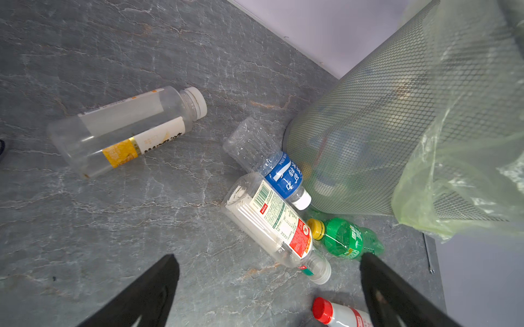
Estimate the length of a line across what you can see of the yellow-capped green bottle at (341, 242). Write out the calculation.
Actual size ≈ 5.9 cm
Opposite edges: (337, 255), (350, 222)
Size in pixels = √((350 - 337)² + (255 - 222)²) = 35 px
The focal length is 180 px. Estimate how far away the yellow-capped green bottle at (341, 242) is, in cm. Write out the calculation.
Depth = focal length · actual size / size in pixels = 180 · 5.9 / 35 = 30.3 cm
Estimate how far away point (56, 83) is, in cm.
21.1
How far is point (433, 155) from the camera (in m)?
0.154
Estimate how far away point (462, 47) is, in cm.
13.4
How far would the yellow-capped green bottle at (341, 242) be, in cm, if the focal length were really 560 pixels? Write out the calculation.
Depth = focal length · actual size / size in pixels = 560 · 5.9 / 35 = 94.4 cm
